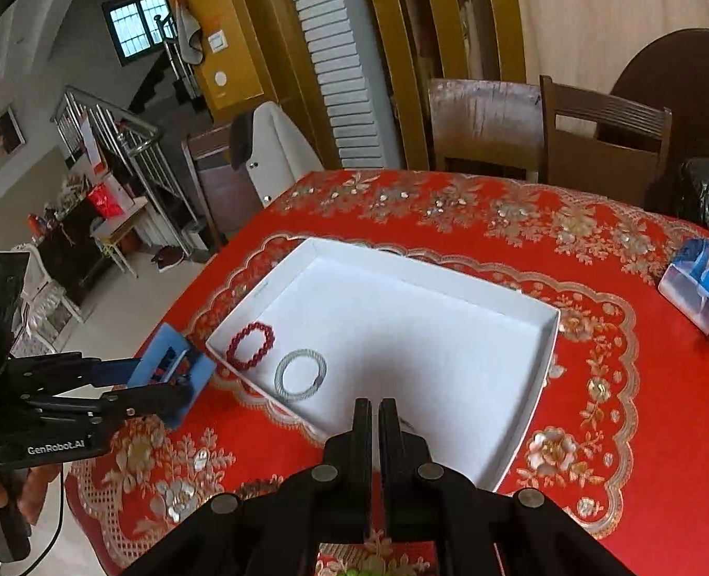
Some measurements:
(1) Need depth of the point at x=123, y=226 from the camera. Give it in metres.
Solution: 2.048 m
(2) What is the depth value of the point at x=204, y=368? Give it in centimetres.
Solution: 20.6 cm
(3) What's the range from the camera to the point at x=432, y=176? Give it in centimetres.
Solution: 58.7 cm
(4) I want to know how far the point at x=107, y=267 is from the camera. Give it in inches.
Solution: 110.1 in
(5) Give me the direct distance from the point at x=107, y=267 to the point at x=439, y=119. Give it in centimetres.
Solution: 355.8 cm
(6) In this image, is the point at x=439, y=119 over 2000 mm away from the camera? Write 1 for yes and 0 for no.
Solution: 0
